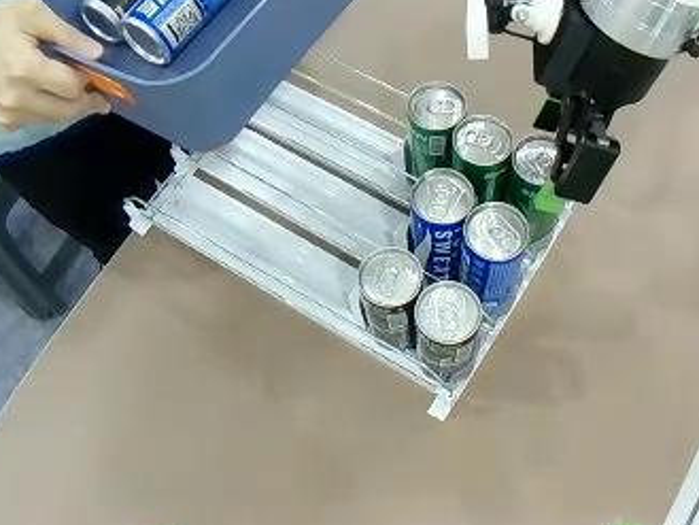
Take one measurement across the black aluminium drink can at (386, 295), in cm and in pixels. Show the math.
Real size ≈ 4.3 cm
Edges: (360, 292), (414, 300)
Size in pixels = √((414 - 360)² + (300 - 292)²) = 55 px
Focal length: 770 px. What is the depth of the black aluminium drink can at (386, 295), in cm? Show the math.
Distance from the camera = focal length × real size / size in pixels = 770 × 4.3 / 55 = 60.2 cm
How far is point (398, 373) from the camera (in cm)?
70.0
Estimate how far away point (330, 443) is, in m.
0.681
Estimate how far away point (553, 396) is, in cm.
68.9
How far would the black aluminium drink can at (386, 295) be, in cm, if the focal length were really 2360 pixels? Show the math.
Distance from the camera = focal length × real size / size in pixels = 2360 × 4.3 / 55 = 184.5 cm
